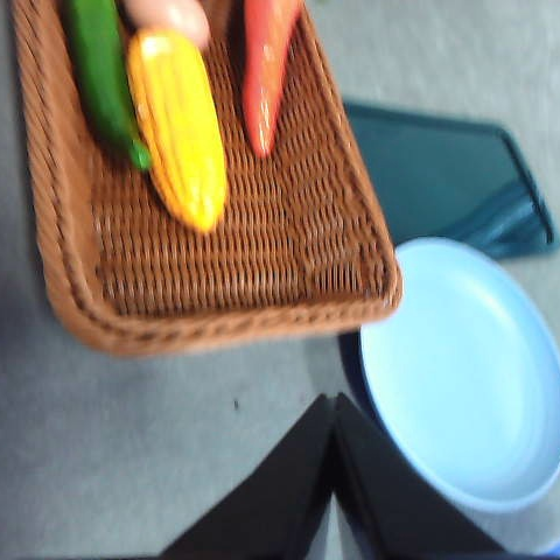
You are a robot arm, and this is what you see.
[request] Hey, the place where the basket near (244,258) is: how would the whole corn near (179,123) have to move to get there, in the camera's left/right, up/down and forward/back? [m]
[reply] right 0.030; down 0.075; forward 0.041
[request] Image-frame direction for moving the green vegetable near (104,76) into line with the gripper: left or right?
[reply] right
[request] Toward the green vegetable near (104,76): must the carrot near (267,64) shift left or right in the frame?
[reply] left
[request] Relative to the photo, should the basket near (244,258) be pushed down or up so it arrives at the carrot near (267,64)?
[reply] up
